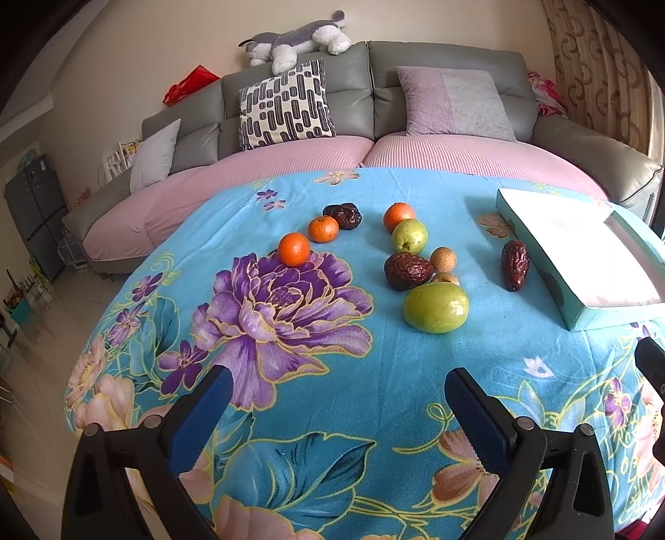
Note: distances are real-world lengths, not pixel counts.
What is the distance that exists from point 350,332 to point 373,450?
0.308ft

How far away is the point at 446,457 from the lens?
0.382 feet

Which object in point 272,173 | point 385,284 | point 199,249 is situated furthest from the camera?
point 272,173

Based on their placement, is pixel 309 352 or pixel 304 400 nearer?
pixel 304 400

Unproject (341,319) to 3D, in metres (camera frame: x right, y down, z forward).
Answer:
(0.004, 0.022, 0.210)

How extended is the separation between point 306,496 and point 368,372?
0.307 ft

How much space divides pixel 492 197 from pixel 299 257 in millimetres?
327

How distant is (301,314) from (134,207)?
115.1 centimetres

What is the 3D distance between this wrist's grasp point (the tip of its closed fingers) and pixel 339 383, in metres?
0.045

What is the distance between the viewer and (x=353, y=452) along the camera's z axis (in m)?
0.130

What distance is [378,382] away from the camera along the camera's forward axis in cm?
16.3

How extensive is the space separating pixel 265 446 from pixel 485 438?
129 millimetres

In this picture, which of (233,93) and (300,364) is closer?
(300,364)

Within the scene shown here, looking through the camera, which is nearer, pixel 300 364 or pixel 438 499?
pixel 438 499

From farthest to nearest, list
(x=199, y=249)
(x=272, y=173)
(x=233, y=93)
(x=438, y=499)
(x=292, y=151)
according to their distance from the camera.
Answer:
(x=233, y=93) > (x=292, y=151) > (x=272, y=173) > (x=199, y=249) > (x=438, y=499)

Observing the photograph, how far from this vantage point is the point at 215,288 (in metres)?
0.261

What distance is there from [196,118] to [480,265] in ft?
5.139

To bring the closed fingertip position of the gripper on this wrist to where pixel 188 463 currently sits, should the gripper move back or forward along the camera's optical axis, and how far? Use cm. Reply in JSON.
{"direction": "back", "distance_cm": 7.2}

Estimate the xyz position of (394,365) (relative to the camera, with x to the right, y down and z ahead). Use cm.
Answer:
(4.0, 5.1, 17.1)

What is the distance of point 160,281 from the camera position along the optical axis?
0.282 m

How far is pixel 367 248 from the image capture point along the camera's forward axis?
279mm

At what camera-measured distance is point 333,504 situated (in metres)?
0.107

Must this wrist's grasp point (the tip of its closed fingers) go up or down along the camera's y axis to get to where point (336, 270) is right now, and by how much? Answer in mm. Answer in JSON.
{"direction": "up", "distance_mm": 57}

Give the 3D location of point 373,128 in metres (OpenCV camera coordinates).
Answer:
(0.155, -0.699, 0.920)

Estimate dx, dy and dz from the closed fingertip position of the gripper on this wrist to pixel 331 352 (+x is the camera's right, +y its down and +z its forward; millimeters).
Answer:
(-4, 9, 57)

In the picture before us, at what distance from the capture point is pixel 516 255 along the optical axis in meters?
0.199

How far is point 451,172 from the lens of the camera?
426 millimetres
